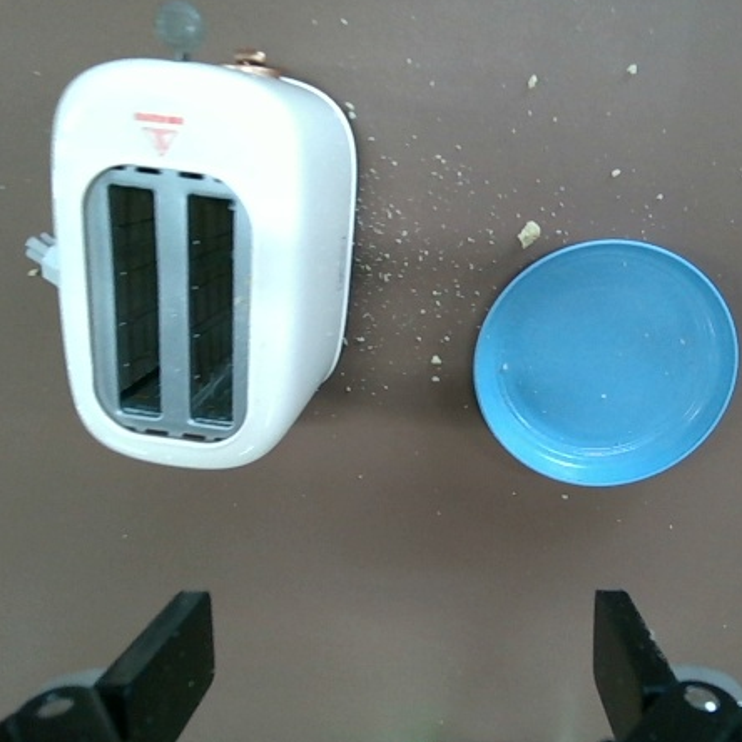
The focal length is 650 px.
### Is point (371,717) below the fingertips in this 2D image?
yes

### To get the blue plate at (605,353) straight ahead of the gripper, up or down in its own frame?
up

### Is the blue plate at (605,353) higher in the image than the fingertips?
yes

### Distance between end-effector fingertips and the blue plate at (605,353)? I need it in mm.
372

